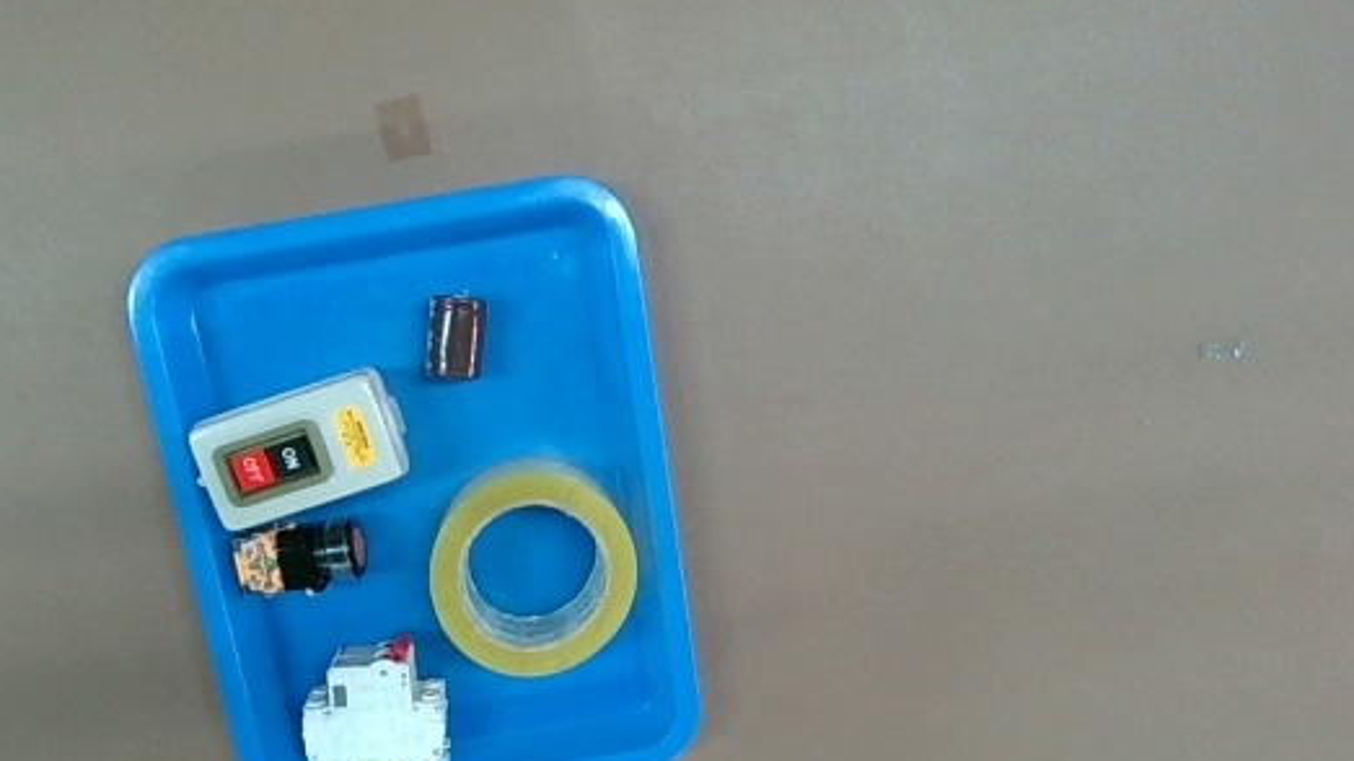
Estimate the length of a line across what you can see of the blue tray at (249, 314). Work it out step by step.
Real size ≈ 26.1 cm
Edge pixels: (186, 542), (666, 462)
Size in the image = √((666 - 186)² + (542 - 462)²) = 487 px
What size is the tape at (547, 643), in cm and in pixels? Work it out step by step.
Real size ≈ 11.7 cm
Edge pixels: (533, 462), (533, 676)
Size in the image = 676 - 462 = 214 px
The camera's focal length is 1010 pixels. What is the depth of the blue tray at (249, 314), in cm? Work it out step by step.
Distance from the camera = focal length · real size / size in the image = 1010 · 26.1 / 487 = 54.1 cm
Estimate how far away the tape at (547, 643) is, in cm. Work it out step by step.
Distance from the camera = focal length · real size / size in the image = 1010 · 11.7 / 214 = 55.2 cm
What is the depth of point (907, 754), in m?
0.619
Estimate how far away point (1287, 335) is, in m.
0.571
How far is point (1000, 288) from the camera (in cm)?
55.8
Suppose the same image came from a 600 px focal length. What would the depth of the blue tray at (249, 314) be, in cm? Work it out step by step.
Distance from the camera = focal length · real size / size in the image = 600 · 26.1 / 487 = 32.2 cm
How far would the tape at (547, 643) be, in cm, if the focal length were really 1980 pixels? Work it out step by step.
Distance from the camera = focal length · real size / size in the image = 1980 · 11.7 / 214 = 108.3 cm
